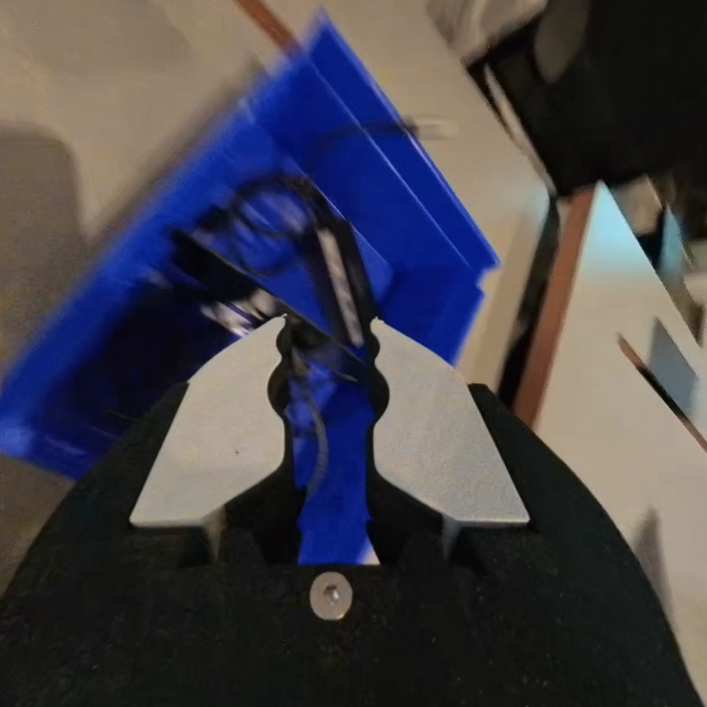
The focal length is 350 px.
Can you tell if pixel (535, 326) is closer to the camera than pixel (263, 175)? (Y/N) N
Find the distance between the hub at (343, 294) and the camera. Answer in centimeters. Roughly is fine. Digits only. 30
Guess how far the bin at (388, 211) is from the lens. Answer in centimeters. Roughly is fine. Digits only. 31
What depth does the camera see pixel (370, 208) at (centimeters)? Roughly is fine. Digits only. 31
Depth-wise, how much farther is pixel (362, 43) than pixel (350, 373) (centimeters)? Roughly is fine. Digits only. 5
